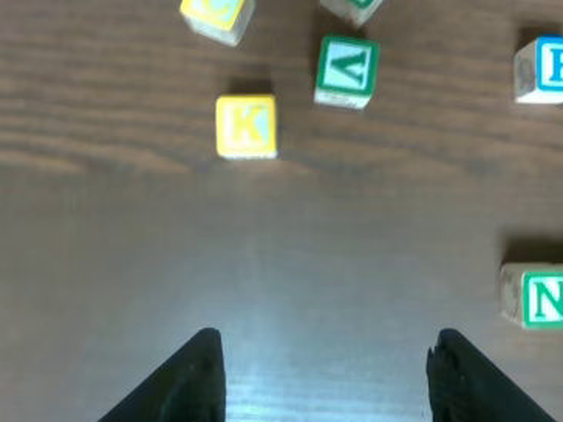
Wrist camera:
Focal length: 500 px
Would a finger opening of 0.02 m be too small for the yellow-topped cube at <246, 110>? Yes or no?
yes
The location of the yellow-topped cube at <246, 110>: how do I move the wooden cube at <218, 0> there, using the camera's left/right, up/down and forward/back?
0.015 m right, then 0.059 m down, then 0.002 m back
